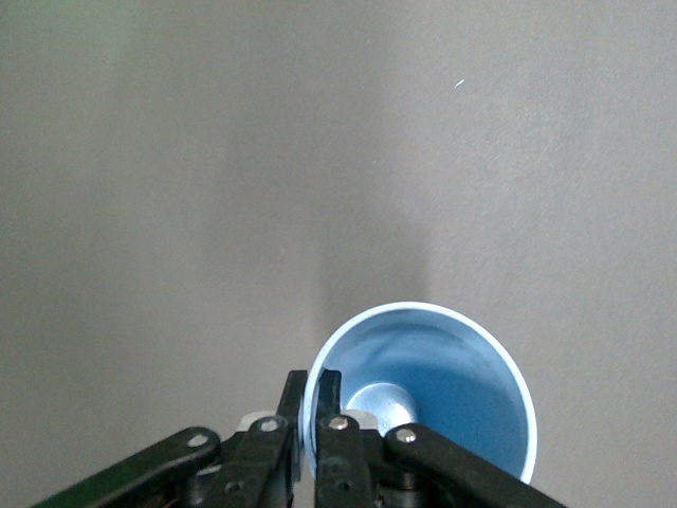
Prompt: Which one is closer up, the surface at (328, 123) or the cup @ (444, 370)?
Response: The cup @ (444, 370).

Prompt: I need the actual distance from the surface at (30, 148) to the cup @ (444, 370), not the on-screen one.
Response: 0.352 metres.

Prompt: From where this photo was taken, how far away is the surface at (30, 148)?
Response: 0.322 metres.

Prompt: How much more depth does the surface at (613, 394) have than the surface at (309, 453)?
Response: 0.122 metres.

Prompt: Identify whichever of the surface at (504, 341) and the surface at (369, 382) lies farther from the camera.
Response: The surface at (504, 341).

